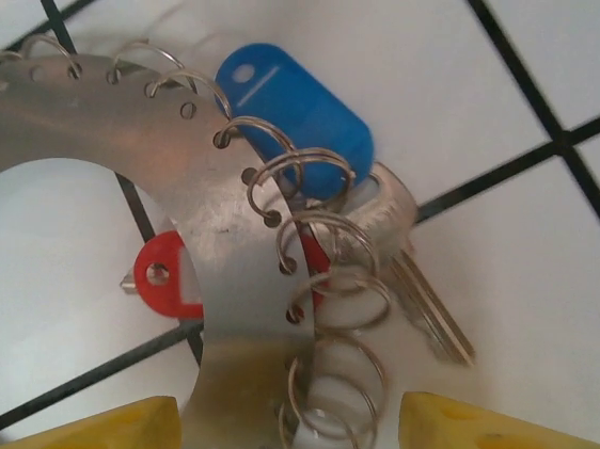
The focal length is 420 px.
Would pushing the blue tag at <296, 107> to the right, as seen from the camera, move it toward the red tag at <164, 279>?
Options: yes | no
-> no
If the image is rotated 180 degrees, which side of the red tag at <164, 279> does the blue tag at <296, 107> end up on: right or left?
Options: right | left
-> left
